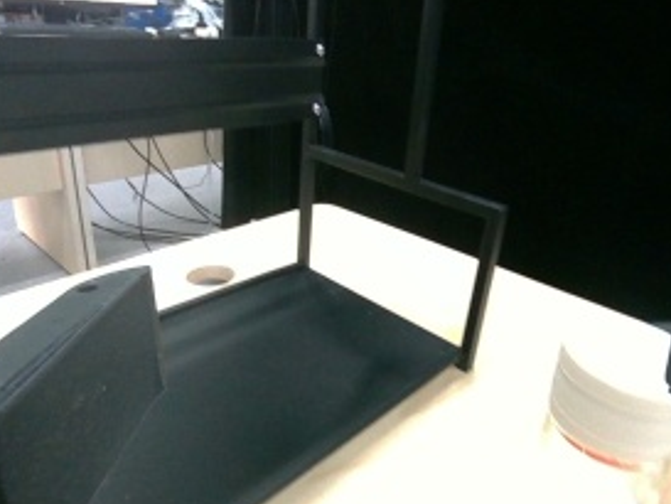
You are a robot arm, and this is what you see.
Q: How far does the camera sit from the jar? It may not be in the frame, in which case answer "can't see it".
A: Depth: 17.7 centimetres.
